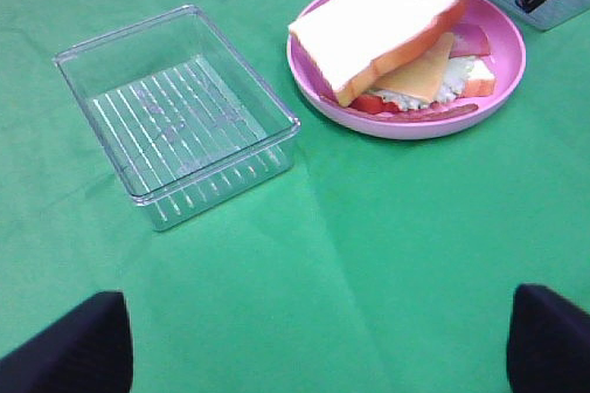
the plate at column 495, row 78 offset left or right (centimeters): 16.0 to the right
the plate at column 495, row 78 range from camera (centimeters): 50.3
